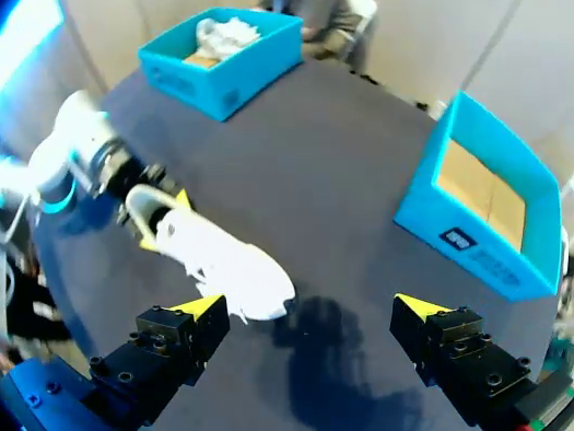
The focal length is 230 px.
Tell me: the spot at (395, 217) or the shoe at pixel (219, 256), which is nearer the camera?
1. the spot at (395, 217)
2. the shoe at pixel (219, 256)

2. the shoe at pixel (219, 256)

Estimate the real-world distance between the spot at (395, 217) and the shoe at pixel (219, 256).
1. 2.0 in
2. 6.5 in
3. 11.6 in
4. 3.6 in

3. 11.6 in

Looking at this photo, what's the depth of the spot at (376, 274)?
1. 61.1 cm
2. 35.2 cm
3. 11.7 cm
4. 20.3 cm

2. 35.2 cm

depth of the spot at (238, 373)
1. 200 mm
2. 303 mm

2. 303 mm

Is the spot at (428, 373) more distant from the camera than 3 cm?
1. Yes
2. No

1. Yes

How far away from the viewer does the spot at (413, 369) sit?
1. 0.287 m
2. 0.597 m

1. 0.287 m

